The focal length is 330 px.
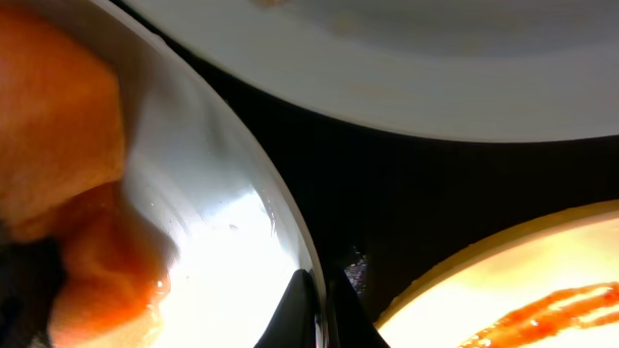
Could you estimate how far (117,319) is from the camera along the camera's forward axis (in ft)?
0.327

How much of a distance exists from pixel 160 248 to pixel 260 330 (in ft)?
0.144

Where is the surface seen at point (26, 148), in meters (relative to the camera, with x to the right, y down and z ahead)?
(-0.066, -0.006, 0.077)

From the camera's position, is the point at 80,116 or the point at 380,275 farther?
the point at 380,275

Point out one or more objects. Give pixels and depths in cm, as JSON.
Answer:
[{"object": "yellow plate", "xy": [558, 256], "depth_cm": 8.4}, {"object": "smeared plate", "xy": [222, 226], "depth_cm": 9.7}]

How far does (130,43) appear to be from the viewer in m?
0.077

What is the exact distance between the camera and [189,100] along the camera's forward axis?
0.081 meters

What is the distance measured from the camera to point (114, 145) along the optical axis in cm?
8.7

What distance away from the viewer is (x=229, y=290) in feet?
0.352

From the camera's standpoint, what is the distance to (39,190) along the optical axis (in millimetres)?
81

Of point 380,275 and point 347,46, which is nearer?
point 347,46

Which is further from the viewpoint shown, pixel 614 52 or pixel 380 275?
pixel 380 275

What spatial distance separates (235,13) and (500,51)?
0.190ft

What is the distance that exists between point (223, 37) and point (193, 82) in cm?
1.4

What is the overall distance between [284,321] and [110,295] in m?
0.064

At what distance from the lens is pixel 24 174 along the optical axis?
0.257 ft

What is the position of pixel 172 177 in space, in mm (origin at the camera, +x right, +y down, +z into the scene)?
(-38, 1, 91)

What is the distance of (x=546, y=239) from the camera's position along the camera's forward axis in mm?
82
